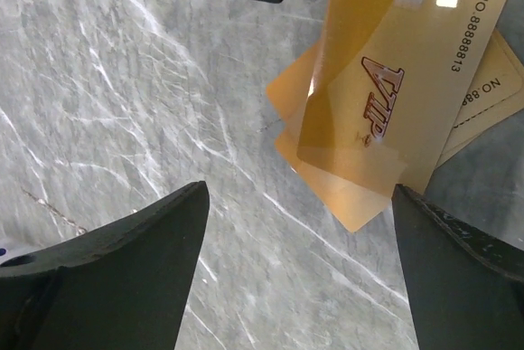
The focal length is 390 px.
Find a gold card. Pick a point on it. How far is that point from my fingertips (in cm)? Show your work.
Where the fingertips would meet: at (300, 193), depth ≈ 14.9 cm
Gold card: at (414, 4), depth ≈ 12.7 cm
Ahead = object depth − fingertip depth = 12.7 − 14.9 = -2.2 cm
Right of the fingertips ≈ 3.8 cm
Down from the fingertips ≈ -6.4 cm
Total distance = √(ahead² + right² + down²) = √((-2.2)² + 3.8² + (-6.4)²) = 7.8 cm
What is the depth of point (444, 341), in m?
0.092
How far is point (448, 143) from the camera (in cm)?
13.8
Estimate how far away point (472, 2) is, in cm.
11.9
